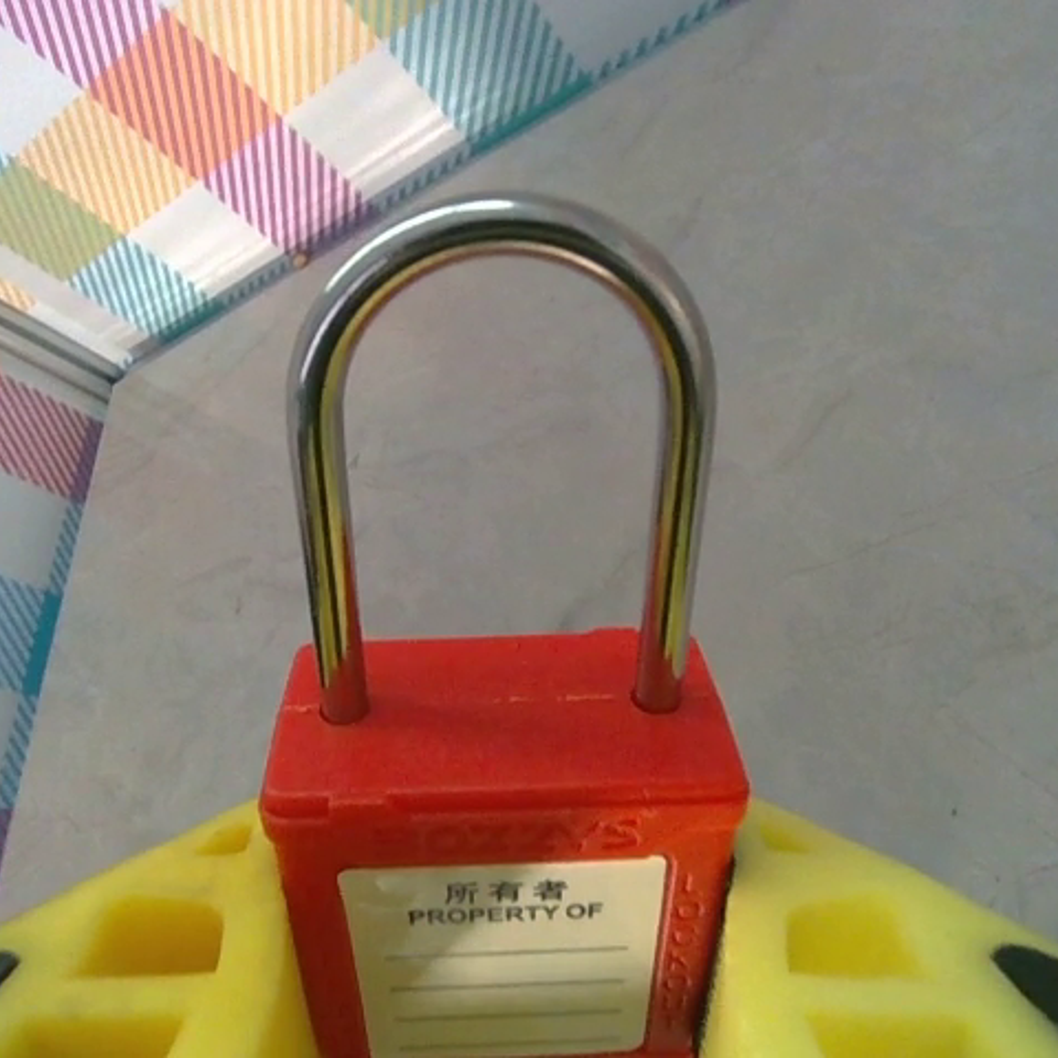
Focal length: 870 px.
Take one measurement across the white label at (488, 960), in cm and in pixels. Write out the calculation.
True size ≈ 2.6 cm
Edges: (358, 966), (656, 954)
Size in the image = √((656 − 358)² + (966 − 954)²) = 298 px
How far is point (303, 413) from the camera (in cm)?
6.9
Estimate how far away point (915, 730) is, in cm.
27.7
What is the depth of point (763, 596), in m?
0.325
